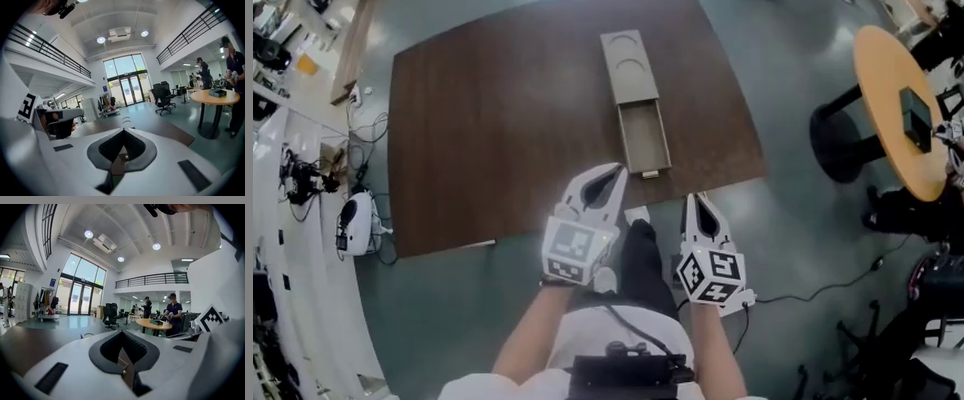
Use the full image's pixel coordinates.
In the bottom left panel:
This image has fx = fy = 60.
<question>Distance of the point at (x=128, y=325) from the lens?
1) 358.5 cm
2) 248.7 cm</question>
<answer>1) 358.5 cm</answer>
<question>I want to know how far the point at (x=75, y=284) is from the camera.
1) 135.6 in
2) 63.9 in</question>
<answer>1) 135.6 in</answer>
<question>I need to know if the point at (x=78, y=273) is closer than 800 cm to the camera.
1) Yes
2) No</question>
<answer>1) Yes</answer>
